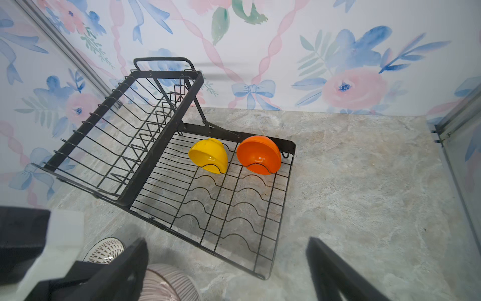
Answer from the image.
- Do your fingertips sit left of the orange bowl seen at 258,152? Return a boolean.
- true
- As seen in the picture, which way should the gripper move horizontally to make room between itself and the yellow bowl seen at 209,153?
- right
